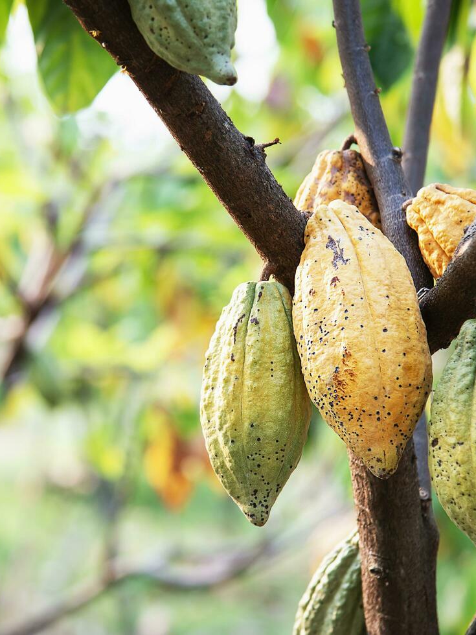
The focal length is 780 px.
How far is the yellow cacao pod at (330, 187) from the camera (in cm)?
80.9
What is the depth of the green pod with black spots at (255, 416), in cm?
65.3
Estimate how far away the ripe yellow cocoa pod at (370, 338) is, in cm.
58.9
